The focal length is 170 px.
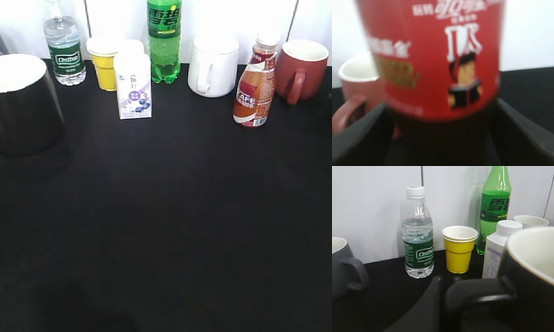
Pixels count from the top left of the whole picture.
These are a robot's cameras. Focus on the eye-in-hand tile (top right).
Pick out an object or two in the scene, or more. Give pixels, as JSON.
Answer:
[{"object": "cola", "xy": [436, 58]}]

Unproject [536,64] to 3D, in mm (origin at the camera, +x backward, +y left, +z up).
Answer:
(-410, -221, 29)

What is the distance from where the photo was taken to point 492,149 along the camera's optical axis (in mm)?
217

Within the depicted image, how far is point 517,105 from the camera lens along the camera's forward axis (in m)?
0.28

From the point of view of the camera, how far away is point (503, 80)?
0.35 m

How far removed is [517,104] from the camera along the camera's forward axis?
0.28 m

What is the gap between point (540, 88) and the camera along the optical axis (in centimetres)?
31.6

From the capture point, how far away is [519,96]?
30.4cm

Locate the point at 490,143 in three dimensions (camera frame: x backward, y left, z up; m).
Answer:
(-0.225, -0.062, -0.088)

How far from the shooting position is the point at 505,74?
37.0 cm

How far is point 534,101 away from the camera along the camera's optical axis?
288 mm
